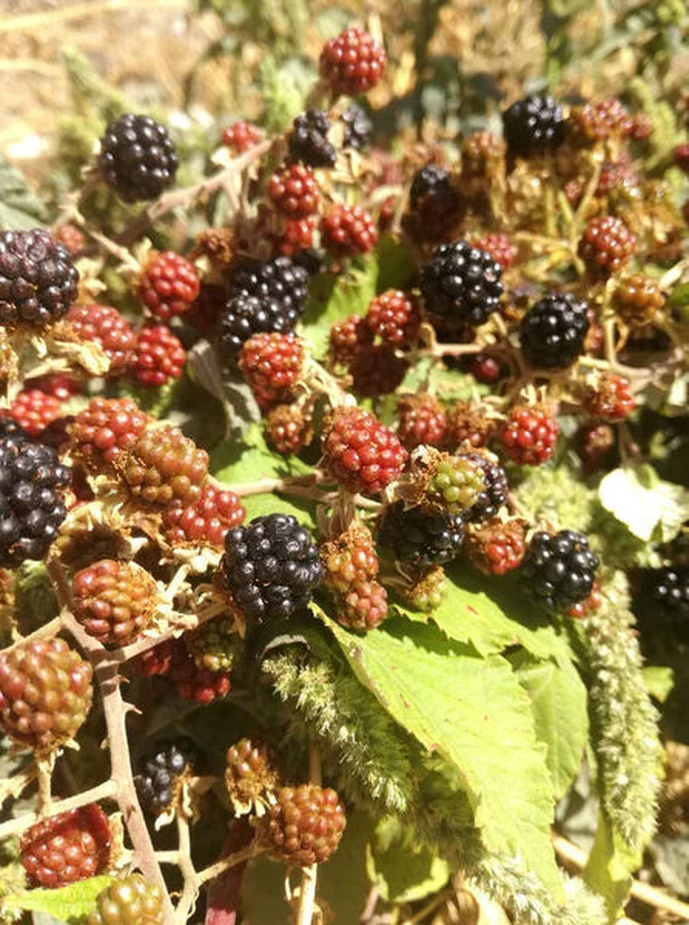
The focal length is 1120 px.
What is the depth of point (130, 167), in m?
0.220
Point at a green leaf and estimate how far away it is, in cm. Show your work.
Location: (467, 729)
Edges: (322, 615), (560, 896)
Span in the image = sqrt((560 - 322)**2 + (896 - 615)**2) = 368 px
Real span ~ 6.4 cm
Distance = focal length * real span / span in the image = 1120 * 6.4 / 368 = 19.5 cm
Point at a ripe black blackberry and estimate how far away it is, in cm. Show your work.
Location: (270, 566)
Edges: (261, 618), (276, 514)
Span in the image = sqrt((276 - 261)**2 + (618 - 514)**2) = 105 px
Real span ~ 1.7 cm
Distance = focal length * real span / span in the image = 1120 * 1.7 / 105 = 18.1 cm
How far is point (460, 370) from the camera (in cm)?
24.0
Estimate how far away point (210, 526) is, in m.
0.188
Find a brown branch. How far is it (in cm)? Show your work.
Location: (190, 193)
Edges: (116, 239), (275, 142)
Span in the image = sqrt((275 - 116)**2 + (239 - 142)**2) = 186 px
Real span ~ 3.9 cm
Distance = focal length * real span / span in the image = 1120 * 3.9 / 186 = 23.5 cm
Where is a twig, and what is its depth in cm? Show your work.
Location: (114, 737)
Edges: (53, 558), (170, 922)
Span in the image = sqrt((170 - 53)**2 + (922 - 558)**2) = 382 px
Real span ~ 6.0 cm
Distance = focal length * real span / span in the image = 1120 * 6.0 / 382 = 17.6 cm
